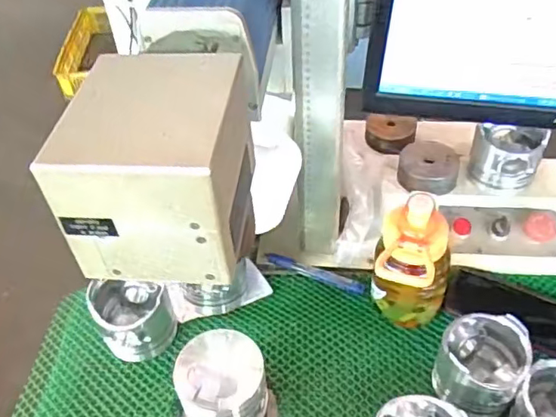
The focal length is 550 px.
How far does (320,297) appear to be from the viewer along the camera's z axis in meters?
0.73

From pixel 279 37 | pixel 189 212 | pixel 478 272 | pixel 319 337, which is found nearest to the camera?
pixel 189 212

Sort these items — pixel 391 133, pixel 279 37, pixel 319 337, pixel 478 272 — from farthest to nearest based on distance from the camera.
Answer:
pixel 391 133 > pixel 478 272 > pixel 319 337 > pixel 279 37

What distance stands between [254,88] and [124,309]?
0.37m

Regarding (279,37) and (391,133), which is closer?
(279,37)

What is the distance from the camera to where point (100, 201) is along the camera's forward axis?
0.960ft

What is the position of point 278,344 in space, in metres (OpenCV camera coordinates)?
(0.000, 0.166, 0.675)

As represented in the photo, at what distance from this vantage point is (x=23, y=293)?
5.300ft

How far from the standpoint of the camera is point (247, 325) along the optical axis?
0.70 metres

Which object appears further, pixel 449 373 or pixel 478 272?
pixel 478 272

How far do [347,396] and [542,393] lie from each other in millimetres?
206

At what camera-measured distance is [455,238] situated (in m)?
0.76

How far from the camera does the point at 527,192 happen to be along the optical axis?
0.79 metres

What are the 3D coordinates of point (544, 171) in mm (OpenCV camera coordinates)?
(380, -52, 795)

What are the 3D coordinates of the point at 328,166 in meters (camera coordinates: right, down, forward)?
(0.062, -0.051, 0.673)

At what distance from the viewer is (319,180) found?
692 mm

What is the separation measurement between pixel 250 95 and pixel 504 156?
1.437ft

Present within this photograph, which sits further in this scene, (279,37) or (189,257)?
(279,37)

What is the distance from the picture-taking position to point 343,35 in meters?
0.58

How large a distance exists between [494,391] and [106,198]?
468mm

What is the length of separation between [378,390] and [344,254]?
0.20 meters

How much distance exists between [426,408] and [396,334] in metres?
0.14

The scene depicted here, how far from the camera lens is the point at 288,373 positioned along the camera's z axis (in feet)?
2.12
